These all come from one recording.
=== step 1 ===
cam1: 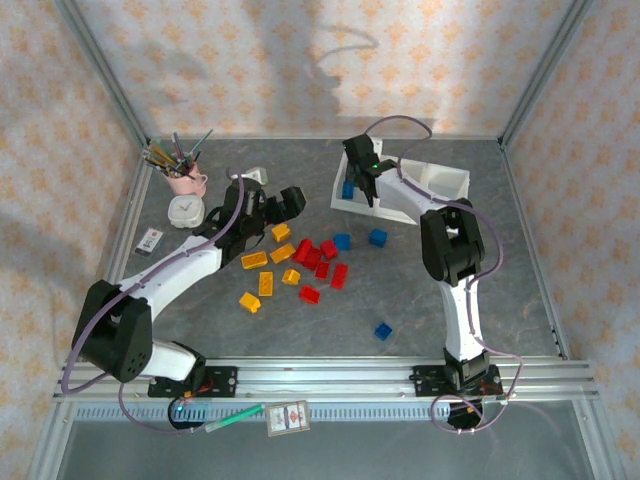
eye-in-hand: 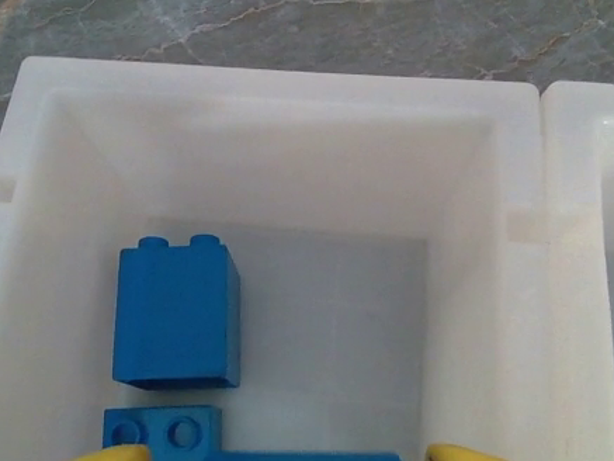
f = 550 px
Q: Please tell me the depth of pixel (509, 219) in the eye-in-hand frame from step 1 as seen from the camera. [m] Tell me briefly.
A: Roughly 0.115 m from the viewpoint.
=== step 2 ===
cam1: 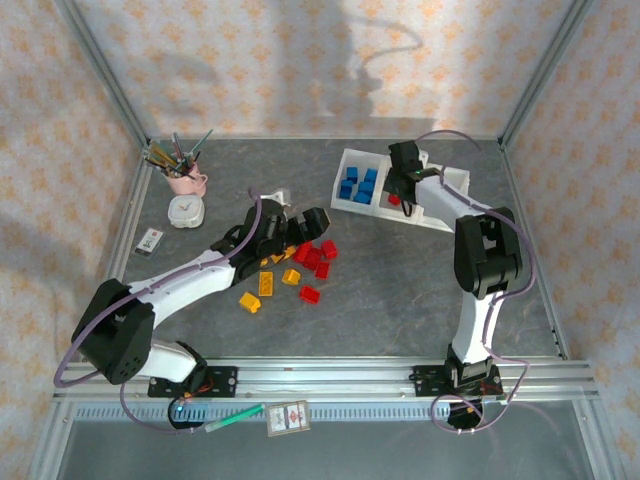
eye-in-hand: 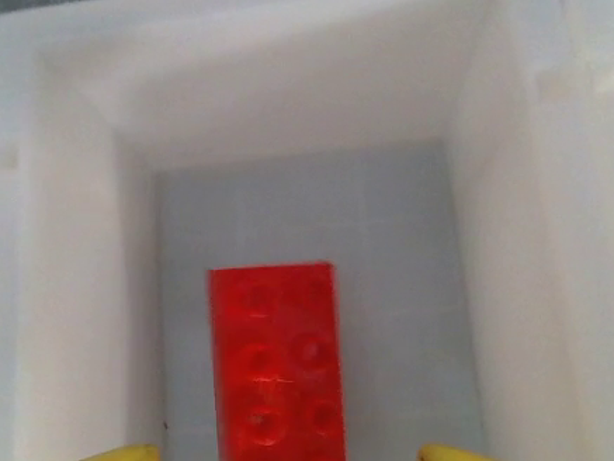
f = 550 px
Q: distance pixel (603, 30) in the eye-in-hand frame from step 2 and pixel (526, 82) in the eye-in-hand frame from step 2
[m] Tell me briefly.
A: Around 0.016 m, point to point.
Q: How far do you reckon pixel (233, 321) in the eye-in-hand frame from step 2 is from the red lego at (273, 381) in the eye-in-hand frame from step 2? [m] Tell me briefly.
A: Best guess: 0.017 m.
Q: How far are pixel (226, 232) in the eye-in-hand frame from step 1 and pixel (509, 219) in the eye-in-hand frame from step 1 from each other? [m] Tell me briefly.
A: Looks like 0.100 m.
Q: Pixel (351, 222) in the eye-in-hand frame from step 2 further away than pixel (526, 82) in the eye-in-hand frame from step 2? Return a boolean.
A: True
